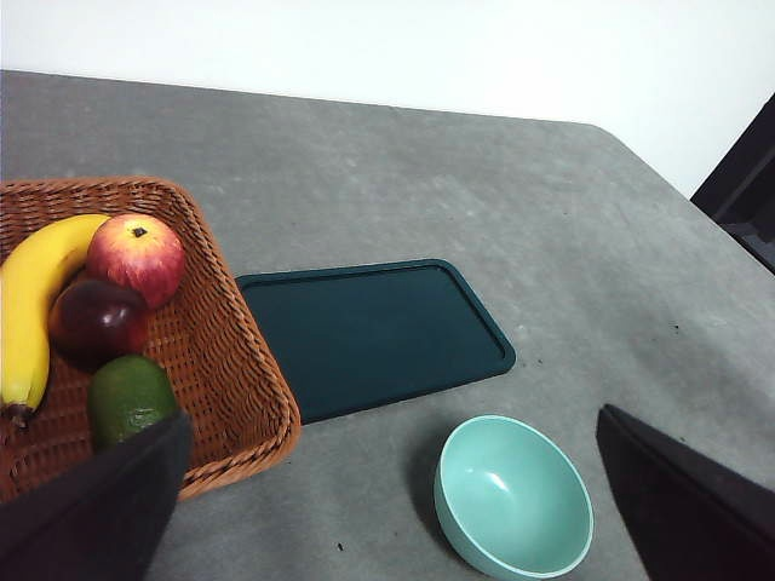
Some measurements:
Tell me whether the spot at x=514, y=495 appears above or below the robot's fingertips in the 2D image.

below

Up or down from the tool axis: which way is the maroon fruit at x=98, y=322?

down

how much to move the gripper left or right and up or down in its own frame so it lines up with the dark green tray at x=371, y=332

26mm to the left, 154mm down

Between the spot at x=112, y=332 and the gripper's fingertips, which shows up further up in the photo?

the spot at x=112, y=332

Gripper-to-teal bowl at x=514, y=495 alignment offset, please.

94mm to the right, 241mm down

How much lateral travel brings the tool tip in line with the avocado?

165mm to the left

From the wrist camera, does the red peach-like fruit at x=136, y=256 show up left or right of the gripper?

left

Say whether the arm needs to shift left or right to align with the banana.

left

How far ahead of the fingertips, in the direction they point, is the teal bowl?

256mm

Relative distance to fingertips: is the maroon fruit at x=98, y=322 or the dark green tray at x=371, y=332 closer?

the maroon fruit

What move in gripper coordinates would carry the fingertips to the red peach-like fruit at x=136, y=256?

193mm to the left, 47mm down, 285mm forward

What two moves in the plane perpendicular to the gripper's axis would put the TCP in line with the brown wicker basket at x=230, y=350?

125mm to the left, 115mm down

